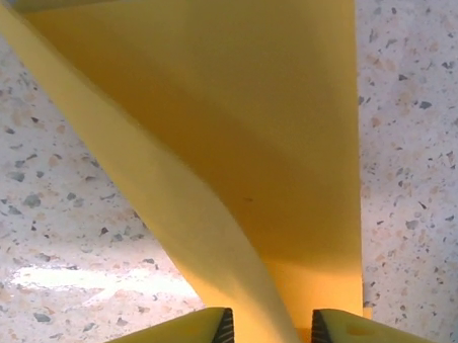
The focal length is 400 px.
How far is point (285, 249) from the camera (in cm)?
11.7
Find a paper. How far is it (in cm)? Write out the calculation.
Position in the image: (210, 98)
Edge pixels: (133, 206), (354, 41)
Size in pixels = √((354 − 133)² + (206 − 41)²) = 276 px
Physical size ≈ 7.3 cm
Distance = focal length × physical size / size in pixels = 400 × 7.3 / 276 = 10.6 cm
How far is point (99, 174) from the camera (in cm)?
10.1
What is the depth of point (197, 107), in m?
0.098
